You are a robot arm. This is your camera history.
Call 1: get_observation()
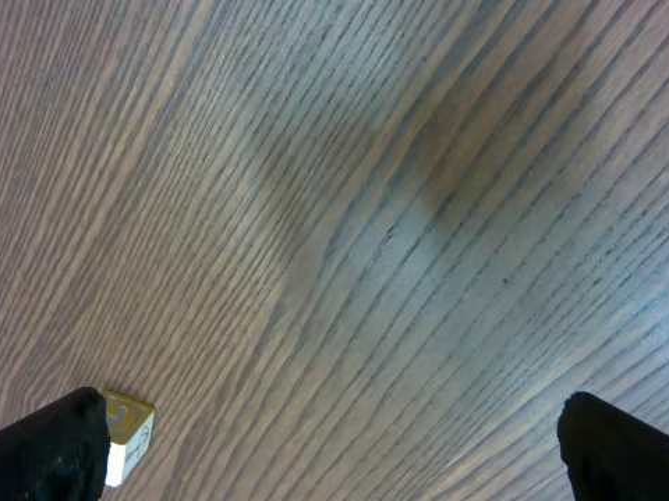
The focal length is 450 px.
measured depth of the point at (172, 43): 18.3 cm.
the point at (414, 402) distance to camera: 22.1 cm.
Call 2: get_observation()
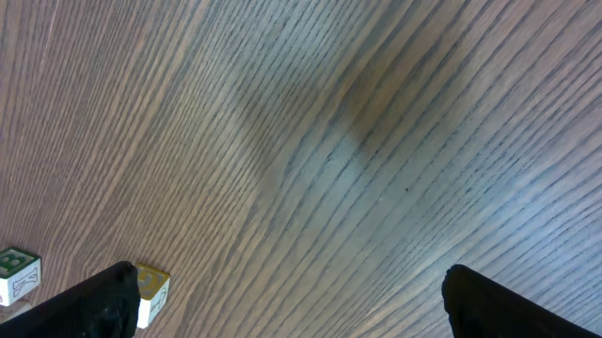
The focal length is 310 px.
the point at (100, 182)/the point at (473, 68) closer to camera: The point at (473, 68).
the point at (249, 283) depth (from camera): 24.0 cm.
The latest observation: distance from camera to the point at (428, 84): 17.1 cm.
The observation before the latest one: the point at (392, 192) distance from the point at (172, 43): 10.8 cm.
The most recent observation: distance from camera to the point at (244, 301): 24.7 cm.
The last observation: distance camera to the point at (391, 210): 20.0 cm.
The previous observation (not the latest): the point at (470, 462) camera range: 22.8 cm.
